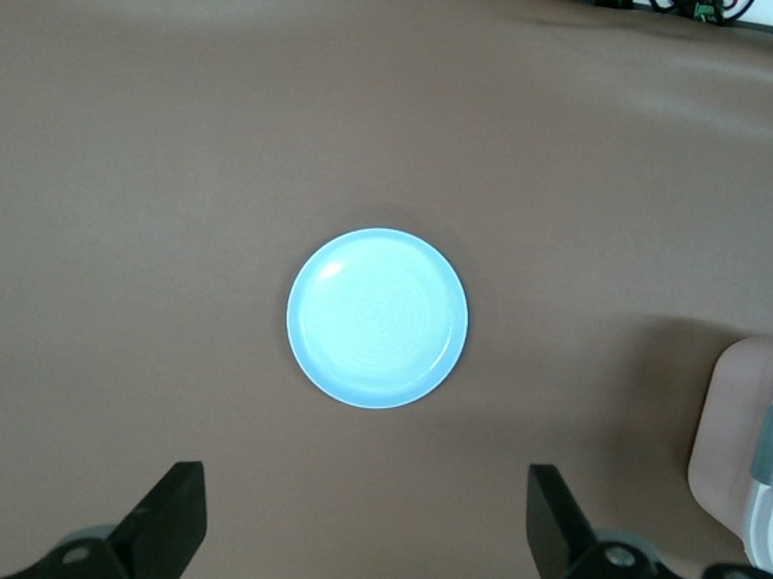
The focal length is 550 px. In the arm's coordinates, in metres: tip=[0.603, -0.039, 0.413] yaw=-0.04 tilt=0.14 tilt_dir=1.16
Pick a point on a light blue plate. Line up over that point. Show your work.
Light blue plate: pixel (378, 307)
Spot straight below the gripper: (372, 363)
Gap right in the image ≈ 0.007 m
Gap up in the image ≈ 0.059 m
Image right, in the arm's axes = (cos(yaw), sin(yaw)) = (cos(-0.04), sin(-0.04)) = (0.999, -0.040)
Image up, in the arm's axes = (-sin(yaw), cos(yaw)) = (0.040, 0.999)
Move = gap right * image right + gap up * image up = 0.007 * (0.999, -0.040) + 0.059 * (0.040, 0.999) = (0.009, 0.059) m
Target = tip + move = (0.603, -0.039) + (0.009, 0.059) = (0.612, 0.020) m
Distance to move = sqrt(0.009^2 + 0.059^2) = 0.060 m
Lined up already (within 0.02 m)? 0.060 >= 0.02, so no
